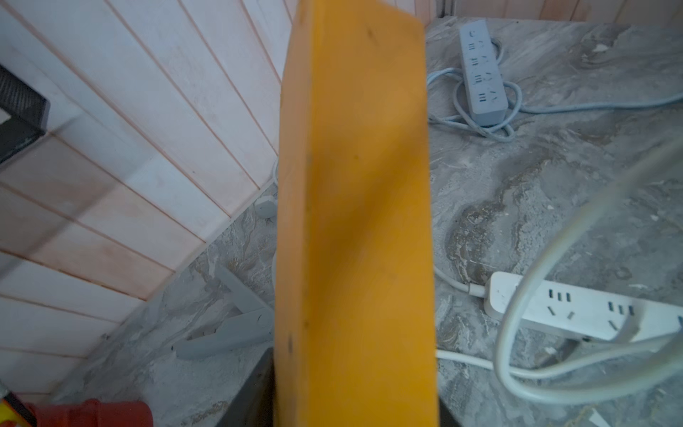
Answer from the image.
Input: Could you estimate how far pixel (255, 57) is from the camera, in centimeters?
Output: approx. 37.0 cm
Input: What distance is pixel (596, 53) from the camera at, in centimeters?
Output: approx. 37.9 cm
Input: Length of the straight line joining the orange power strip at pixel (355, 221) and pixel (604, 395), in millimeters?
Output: approx. 294 mm
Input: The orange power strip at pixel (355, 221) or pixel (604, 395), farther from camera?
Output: pixel (604, 395)
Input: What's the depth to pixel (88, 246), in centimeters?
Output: approx. 31.5 cm
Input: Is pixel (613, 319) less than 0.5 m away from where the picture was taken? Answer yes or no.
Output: yes
